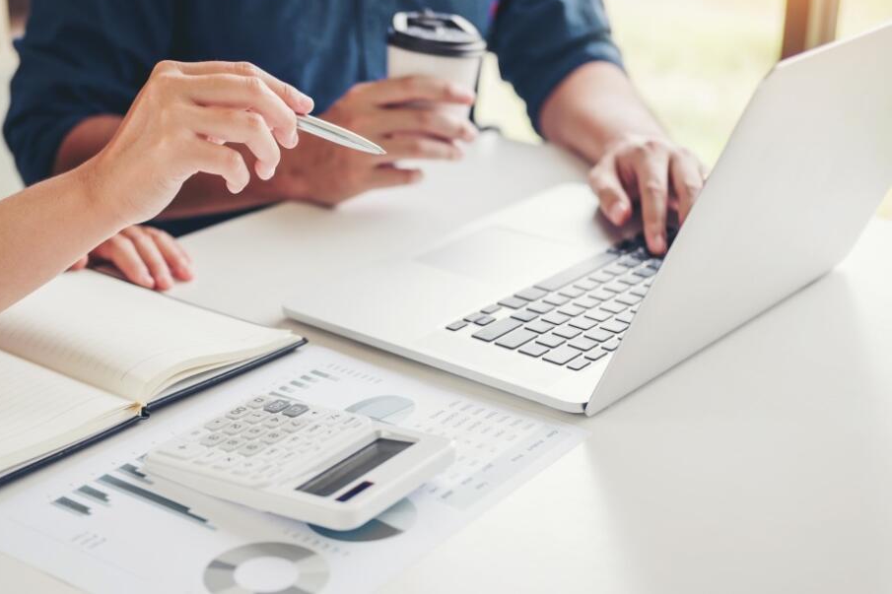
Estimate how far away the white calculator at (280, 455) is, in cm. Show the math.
Endpoints: (145, 470), (452, 447)
True span ≈ 19.1 cm
Span in pixels = √((452 − 145)² + (470 − 447)²) = 308 px
Focal length ≈ 1070 px
Depth = focal length × true span ÷ span in pixels = 1070 × 19.1 ÷ 308 = 66.4 cm
